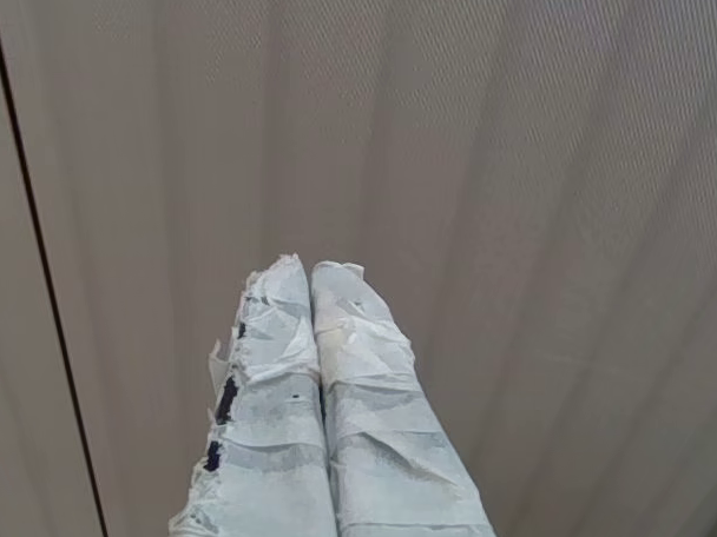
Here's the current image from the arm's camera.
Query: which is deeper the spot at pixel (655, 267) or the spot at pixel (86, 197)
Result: The spot at pixel (655, 267) is the more distant one.
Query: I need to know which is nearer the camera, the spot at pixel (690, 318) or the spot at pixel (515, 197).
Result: I'd say the spot at pixel (515, 197).
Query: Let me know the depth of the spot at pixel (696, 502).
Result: Roughly 21.1 inches.
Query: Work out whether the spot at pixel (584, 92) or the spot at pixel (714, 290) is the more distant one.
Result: Looks like the spot at pixel (714, 290).
